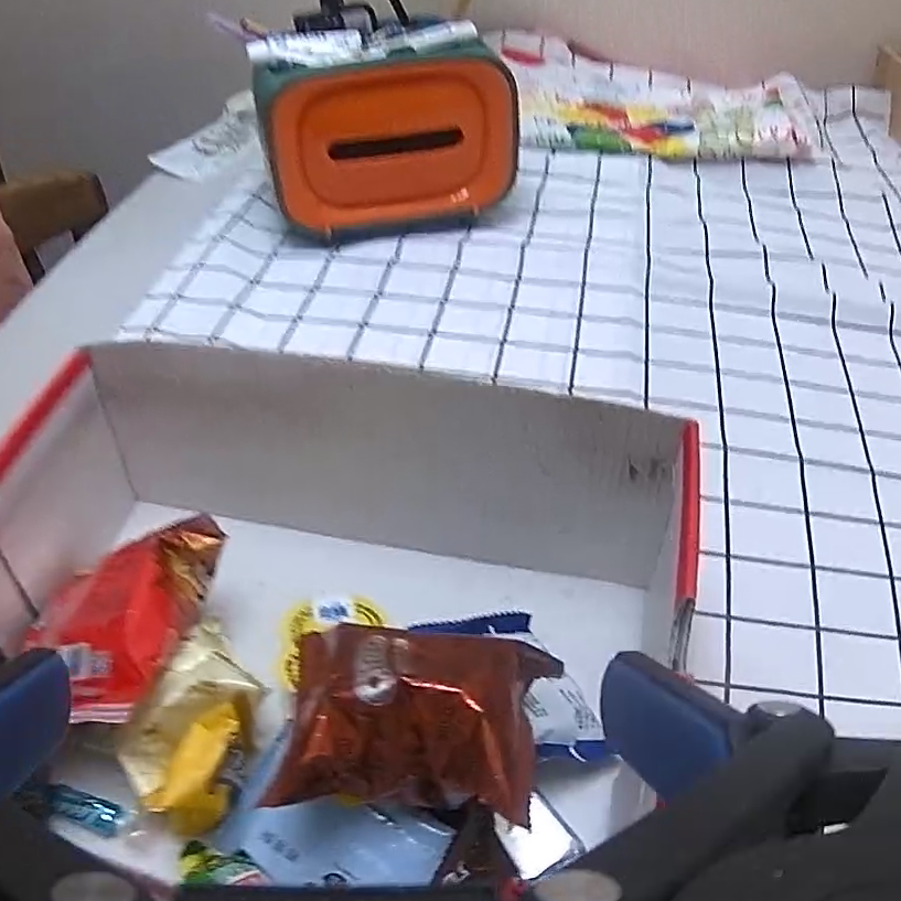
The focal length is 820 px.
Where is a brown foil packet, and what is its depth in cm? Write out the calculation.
Pixel: (413, 726)
Edge pixels: (294, 713), (532, 734)
Span in pixels = sqrt((532 - 294)**2 + (734 - 713)**2) = 239 px
Physical span ~ 7.8 cm
Depth = focal length * physical span / span in pixels = 820 * 7.8 / 239 = 26.8 cm
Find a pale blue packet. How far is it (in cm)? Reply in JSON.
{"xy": [335, 853], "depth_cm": 27.9}
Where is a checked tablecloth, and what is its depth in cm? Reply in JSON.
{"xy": [743, 334], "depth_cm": 51.0}
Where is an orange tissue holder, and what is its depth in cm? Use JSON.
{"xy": [390, 141], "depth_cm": 57.6}
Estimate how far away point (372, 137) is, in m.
0.572
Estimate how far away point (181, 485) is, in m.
0.428
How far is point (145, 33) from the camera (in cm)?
98.4
